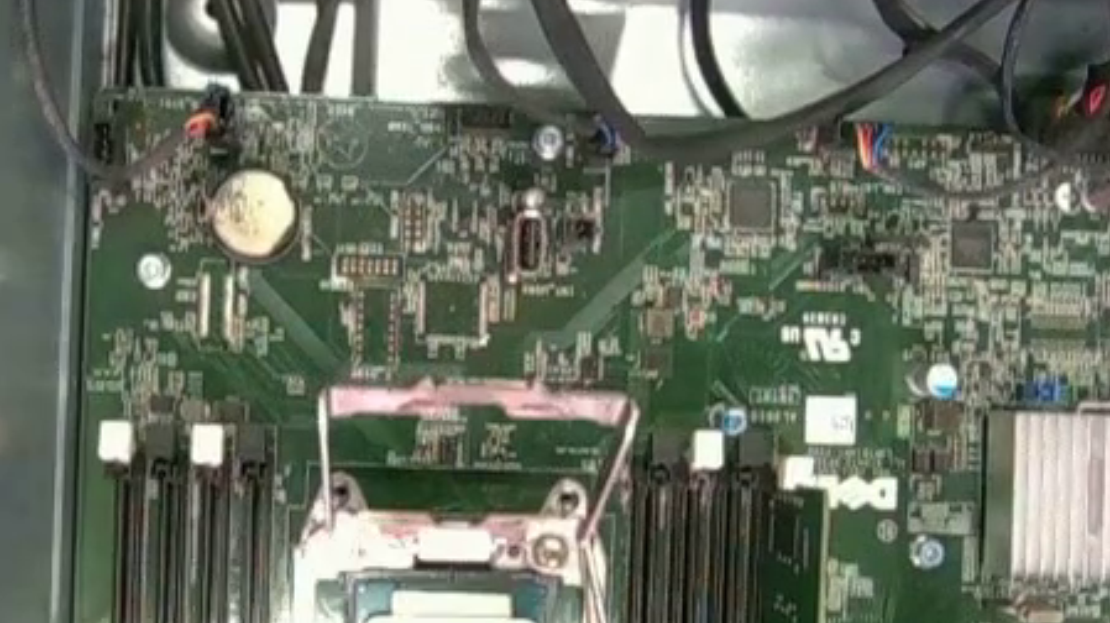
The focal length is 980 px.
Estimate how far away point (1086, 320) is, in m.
0.25
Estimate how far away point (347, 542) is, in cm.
23.6
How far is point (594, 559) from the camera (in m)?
0.24
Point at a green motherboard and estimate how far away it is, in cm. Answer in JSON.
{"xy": [819, 330], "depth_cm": 24.8}
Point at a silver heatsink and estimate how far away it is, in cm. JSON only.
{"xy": [1081, 488], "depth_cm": 24.2}
